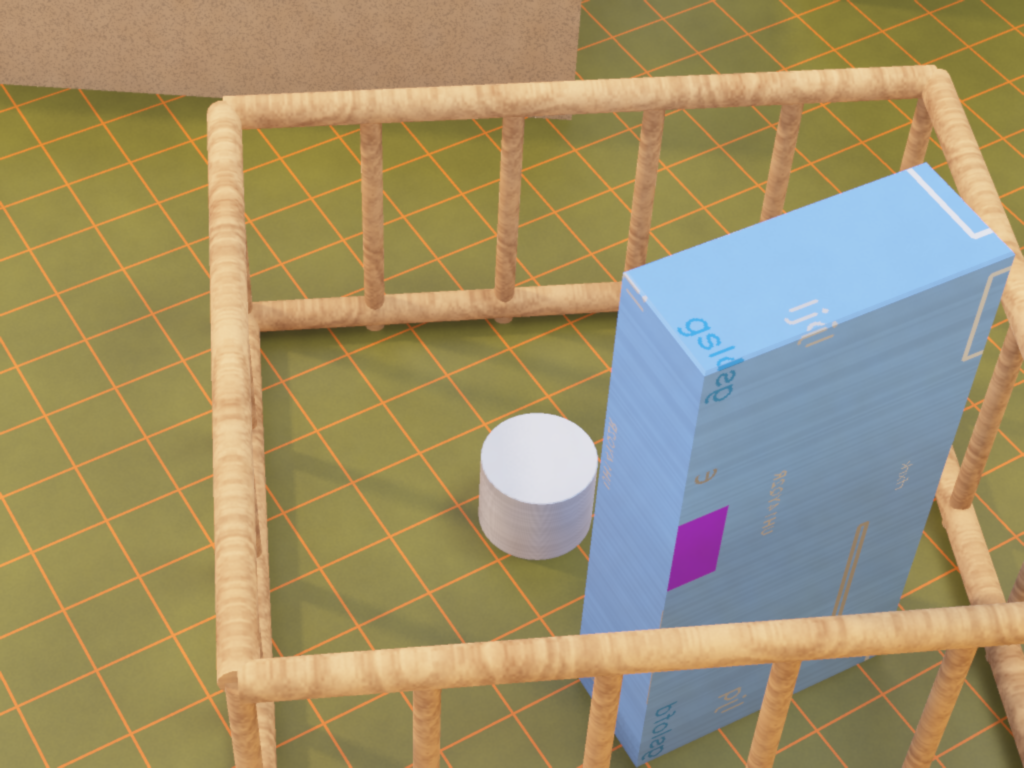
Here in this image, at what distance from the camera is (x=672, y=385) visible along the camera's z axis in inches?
18.92

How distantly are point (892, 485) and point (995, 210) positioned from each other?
11.4cm

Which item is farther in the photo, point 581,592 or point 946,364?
point 581,592

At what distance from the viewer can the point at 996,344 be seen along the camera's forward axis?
72.8 cm

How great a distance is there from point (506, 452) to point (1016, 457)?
19.0cm

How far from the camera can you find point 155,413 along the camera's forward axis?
0.690 m

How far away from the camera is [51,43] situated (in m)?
0.786

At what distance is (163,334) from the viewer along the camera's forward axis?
715mm

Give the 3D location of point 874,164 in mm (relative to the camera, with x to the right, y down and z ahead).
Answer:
(149, -90, 792)

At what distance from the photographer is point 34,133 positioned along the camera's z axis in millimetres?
784

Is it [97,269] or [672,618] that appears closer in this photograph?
[672,618]

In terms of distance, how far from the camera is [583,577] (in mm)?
650

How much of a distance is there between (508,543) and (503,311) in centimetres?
10.5

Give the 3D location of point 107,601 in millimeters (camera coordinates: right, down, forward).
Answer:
(-134, 72, 636)

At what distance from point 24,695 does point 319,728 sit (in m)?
0.095

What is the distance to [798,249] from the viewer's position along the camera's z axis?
49.1 centimetres

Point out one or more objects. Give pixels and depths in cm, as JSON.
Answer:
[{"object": "cylinder", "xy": [537, 486], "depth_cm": 63.5}]
